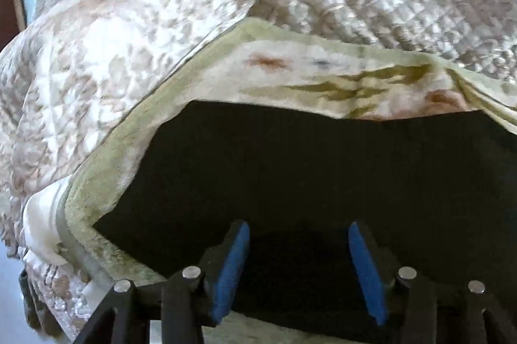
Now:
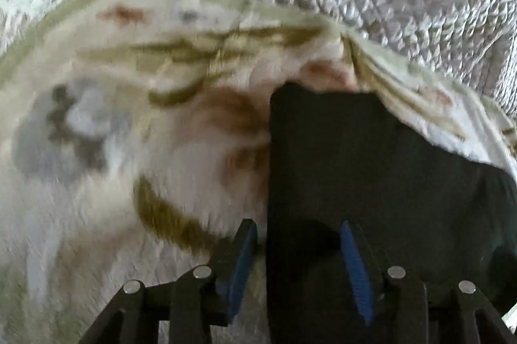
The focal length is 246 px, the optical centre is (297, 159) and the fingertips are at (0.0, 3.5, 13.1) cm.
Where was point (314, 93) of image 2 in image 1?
[441, 115]
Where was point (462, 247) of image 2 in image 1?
out of view
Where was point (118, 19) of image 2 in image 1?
[264, 65]
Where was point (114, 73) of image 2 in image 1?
[284, 106]
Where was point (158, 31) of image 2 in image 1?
[304, 75]
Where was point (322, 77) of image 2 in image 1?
[441, 103]
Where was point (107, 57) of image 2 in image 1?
[271, 94]
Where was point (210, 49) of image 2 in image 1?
[351, 88]
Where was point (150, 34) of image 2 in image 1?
[298, 77]
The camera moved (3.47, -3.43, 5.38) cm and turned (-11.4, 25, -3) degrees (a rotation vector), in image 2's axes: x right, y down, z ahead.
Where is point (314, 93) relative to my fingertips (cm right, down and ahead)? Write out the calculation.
Match in image 1: (441, 115)
Lens distortion: too large to triangulate
Depth ≈ 20.0 cm
Right of the camera ≈ 1.4 cm
Down from the camera ≈ -5.6 cm
Offset = (right, down, depth) − fingertips = (1.4, -5.6, 20.0) − (0.0, 3.5, 13.1) = (1.4, -9.1, 6.9) cm
Is that point where the fingertips would close? no
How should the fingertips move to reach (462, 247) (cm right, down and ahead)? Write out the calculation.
Match in image 1: out of view, so can't triangulate
Depth ≈ 16.3 cm
Right of the camera ≈ 14.0 cm
Down from the camera ≈ 7.4 cm
Offset = (right, down, depth) − fingertips = (14.0, 7.4, 16.3) − (0.0, 3.5, 13.1) = (14.0, 3.9, 3.2) cm
Is that point where the fingertips would close? no
